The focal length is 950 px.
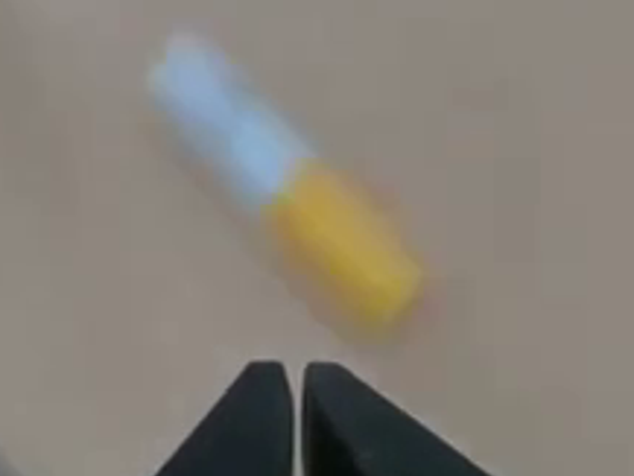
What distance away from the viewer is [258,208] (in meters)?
0.22

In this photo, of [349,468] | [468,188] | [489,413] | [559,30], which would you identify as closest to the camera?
[349,468]

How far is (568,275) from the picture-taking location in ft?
0.71

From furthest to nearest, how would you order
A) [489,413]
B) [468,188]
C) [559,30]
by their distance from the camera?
[559,30], [468,188], [489,413]

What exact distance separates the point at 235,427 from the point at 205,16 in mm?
187

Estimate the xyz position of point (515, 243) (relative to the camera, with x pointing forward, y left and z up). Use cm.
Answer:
(22.2, -4.4, -0.1)

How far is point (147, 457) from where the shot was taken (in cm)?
18.6

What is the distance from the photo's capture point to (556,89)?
24.9 centimetres

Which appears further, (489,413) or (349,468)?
(489,413)

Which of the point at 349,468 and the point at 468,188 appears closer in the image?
the point at 349,468

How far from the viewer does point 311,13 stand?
0.846 ft

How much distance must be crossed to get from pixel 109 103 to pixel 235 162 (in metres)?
0.04

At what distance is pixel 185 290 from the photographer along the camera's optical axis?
0.21m

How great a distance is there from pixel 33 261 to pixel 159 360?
0.04 m

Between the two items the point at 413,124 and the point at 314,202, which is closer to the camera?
the point at 314,202

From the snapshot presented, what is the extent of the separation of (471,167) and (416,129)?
17 mm

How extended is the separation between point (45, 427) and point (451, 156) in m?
0.12

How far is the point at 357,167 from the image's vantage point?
230 mm

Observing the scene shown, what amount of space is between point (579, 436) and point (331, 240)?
6.4 cm

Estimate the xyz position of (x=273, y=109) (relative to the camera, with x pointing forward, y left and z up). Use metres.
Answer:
(0.238, 0.012, 0.032)

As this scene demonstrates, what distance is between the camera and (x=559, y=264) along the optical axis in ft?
0.72

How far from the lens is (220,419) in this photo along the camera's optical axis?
8.9 cm

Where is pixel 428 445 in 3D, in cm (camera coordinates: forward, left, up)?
(8.5, -1.0, -1.8)
